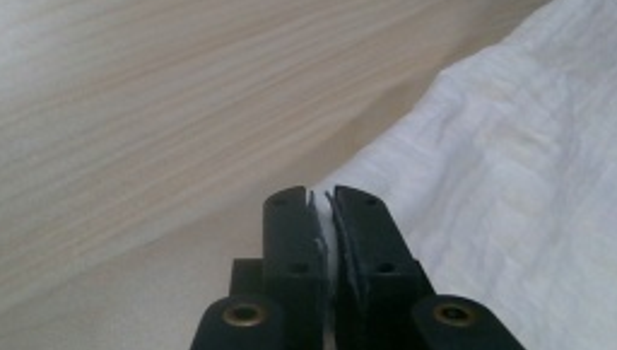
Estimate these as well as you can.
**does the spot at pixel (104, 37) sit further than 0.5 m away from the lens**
No

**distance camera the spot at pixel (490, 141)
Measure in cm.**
20.7 cm

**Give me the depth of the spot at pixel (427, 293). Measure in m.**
0.079 m

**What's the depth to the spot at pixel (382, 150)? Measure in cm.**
17.6 cm

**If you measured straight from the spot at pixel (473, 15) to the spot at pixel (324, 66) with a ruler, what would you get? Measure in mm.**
118 mm

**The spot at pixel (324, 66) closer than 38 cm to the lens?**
Yes

